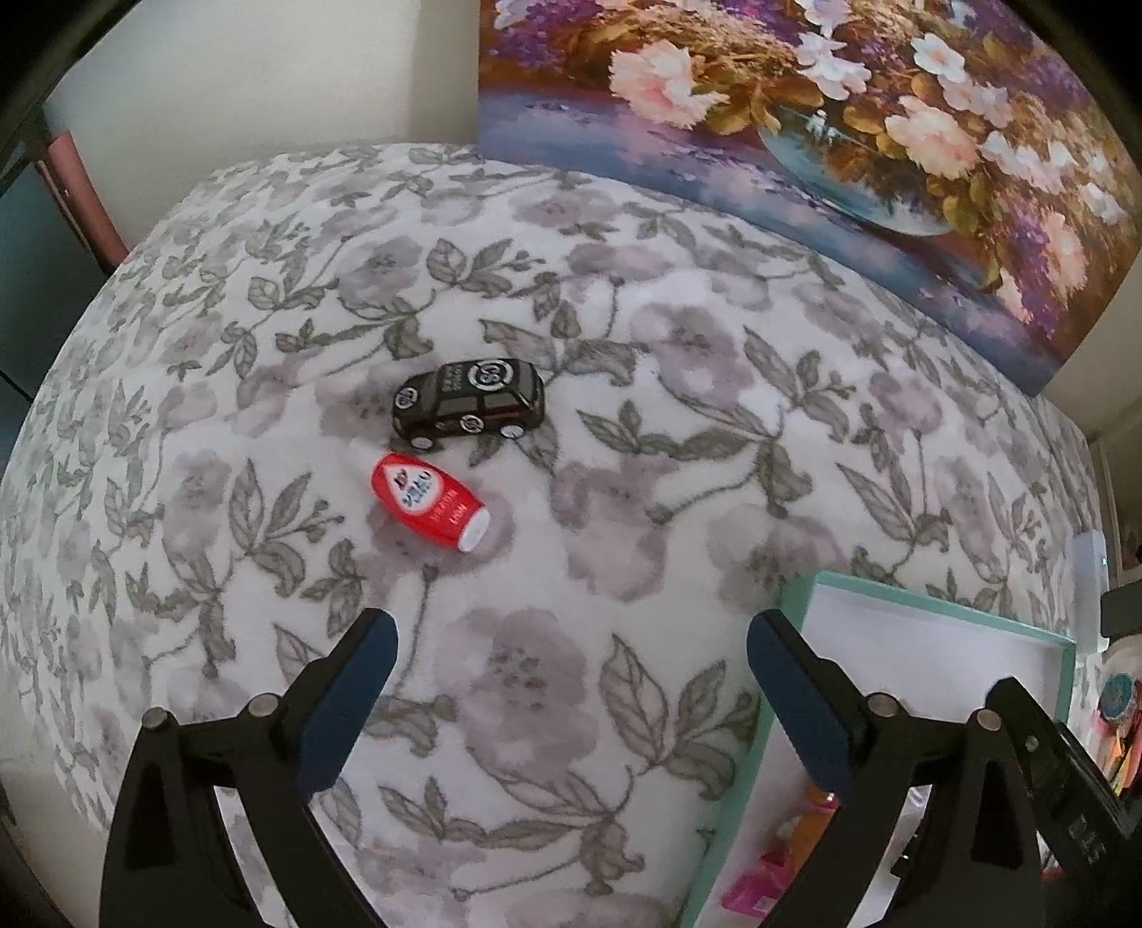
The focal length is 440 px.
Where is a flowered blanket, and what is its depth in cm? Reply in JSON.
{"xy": [755, 417], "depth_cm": 21.0}
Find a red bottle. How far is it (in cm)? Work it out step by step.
Location: (430, 500)
Edge pixels: (411, 528), (447, 474)
Apparent span = √((447 - 411)² + (528 - 474)²) = 65 px
True span ≈ 2.7 cm
Depth = focal length × true span / apparent span = 440 × 2.7 / 65 = 18.3 cm
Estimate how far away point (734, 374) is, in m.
0.220
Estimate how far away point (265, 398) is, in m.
0.207
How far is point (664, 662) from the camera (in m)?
0.169
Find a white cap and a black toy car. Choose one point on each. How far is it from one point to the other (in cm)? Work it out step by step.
White cap: pixel (473, 533), depth ≈ 17.5 cm
Black toy car: pixel (493, 394), depth ≈ 18.3 cm
Gap in the image plane ≈ 5.9 cm
Depth gap = 18.3 - 17.5 = 0.8 cm
Total distance = √(gap in the image plane² + depth gap²) = √(5.9² + 0.8²) = 6.0 cm
